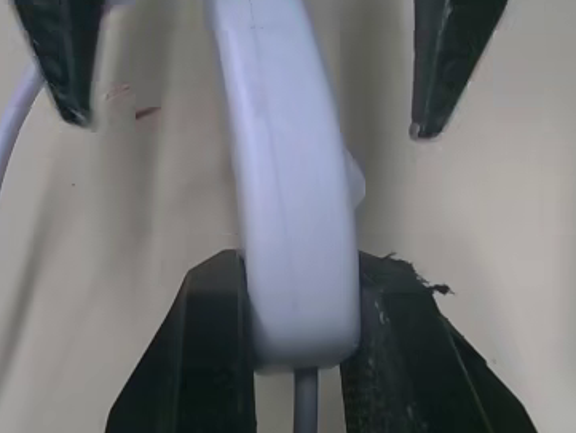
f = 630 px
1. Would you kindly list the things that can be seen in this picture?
In view are dark gripper fingers, a long white plastic object, a grey cord, a pale cable at the left and a beige surface with a small reddish-brown mark.
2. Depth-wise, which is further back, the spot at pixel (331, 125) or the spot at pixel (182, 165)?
spot at pixel (182, 165)
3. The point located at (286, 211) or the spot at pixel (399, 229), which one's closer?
point located at (286, 211)
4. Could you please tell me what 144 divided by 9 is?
144 divided by 9 is 16.
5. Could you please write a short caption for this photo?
A white plastic object with a cord sits between the dark fingers of a gripper, above a pale surface.
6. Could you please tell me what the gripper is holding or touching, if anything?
A white, rounded plastic object
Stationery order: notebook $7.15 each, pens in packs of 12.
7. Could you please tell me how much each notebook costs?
Each notebook costs $7.15.
